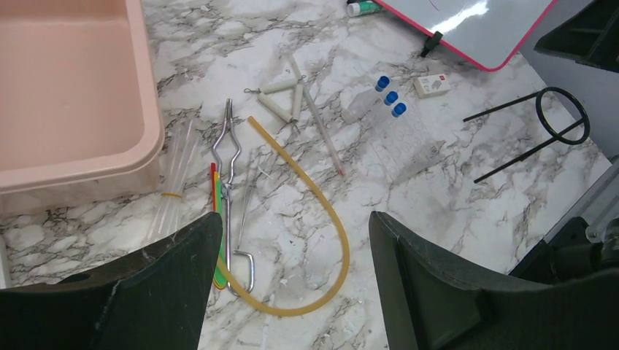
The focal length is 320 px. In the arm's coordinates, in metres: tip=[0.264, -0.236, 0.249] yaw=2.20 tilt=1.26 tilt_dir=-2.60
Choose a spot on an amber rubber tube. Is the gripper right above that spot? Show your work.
Amber rubber tube: pixel (325, 203)
Where the gripper would land: (250, 267)
Offset right in the image ~ 0.088 m
Offset up in the image ~ 0.080 m
Image right, in the arm's axes = (cos(yaw), sin(yaw)) = (cos(2.20), sin(2.20)) = (-0.589, 0.808)
Image up, in the arm's axes = (-sin(yaw), cos(yaw)) = (-0.808, -0.589)
Move = offset right * image right + offset up * image up = 0.088 * (-0.589, 0.808) + 0.080 * (-0.808, -0.589) = (-0.116, 0.024) m
Target = tip + move = (0.264, -0.236) + (-0.116, 0.024) = (0.148, -0.212) m
Length of the move = sqrt((-0.116)**2 + 0.024**2) = 0.118 m
Lined up (within 0.02 m)? 0.118 >= 0.02, so no
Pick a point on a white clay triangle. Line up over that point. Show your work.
White clay triangle: pixel (281, 98)
Where the gripper would land: (250, 267)
Offset right in the image ~ 0.025 m
Offset up in the image ~ 0.227 m
Image right, in the arm's axes = (cos(yaw), sin(yaw)) = (cos(2.20), sin(2.20)) = (-0.589, 0.808)
Image up, in the arm's axes = (-sin(yaw), cos(yaw)) = (-0.808, -0.589)
Move = offset right * image right + offset up * image up = 0.025 * (-0.589, 0.808) + 0.227 * (-0.808, -0.589) = (-0.198, -0.114) m
Target = tip + move = (0.264, -0.236) + (-0.198, -0.114) = (0.066, -0.350) m
Length of the move = sqrt((-0.198)**2 + (-0.114)**2) = 0.228 m
Already lined up (within 0.02 m)? 0.228 >= 0.02, so no
